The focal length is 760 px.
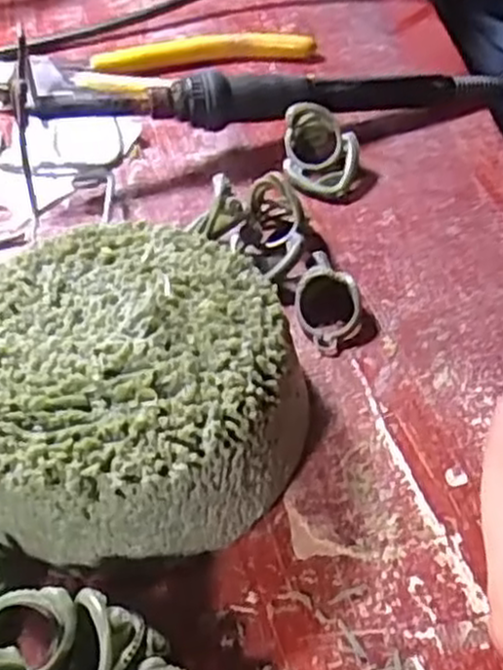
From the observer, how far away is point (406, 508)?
22.3 centimetres

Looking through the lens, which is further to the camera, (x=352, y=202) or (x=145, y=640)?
(x=352, y=202)

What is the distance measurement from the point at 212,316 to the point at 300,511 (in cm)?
6.4

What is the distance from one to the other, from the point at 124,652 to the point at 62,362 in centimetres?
7.9

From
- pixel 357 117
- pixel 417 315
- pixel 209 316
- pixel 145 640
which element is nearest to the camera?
pixel 145 640

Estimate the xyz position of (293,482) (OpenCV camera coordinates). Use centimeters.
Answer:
(1.3, 4.6, 23.3)

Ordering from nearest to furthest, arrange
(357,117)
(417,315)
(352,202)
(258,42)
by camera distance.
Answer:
(417,315), (352,202), (357,117), (258,42)

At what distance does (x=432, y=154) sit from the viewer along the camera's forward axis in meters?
0.337

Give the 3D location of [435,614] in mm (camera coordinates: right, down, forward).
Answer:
(51, 78, 200)

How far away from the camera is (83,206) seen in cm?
32.9

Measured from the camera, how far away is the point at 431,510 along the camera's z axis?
8.77 inches

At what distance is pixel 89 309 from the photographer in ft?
0.744

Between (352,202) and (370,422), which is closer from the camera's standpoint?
(370,422)

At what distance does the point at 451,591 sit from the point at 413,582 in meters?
0.011

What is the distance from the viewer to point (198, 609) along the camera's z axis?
0.208 m

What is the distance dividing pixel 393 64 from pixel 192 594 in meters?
0.284

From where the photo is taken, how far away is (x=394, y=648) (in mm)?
195

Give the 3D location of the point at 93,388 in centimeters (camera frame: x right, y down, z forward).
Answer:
(-4.2, 1.5, 20.8)

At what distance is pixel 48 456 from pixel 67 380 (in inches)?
0.93

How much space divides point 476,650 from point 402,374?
0.098 metres

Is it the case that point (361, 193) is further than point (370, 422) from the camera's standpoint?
Yes

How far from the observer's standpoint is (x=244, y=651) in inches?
7.80

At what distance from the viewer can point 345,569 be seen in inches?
8.35
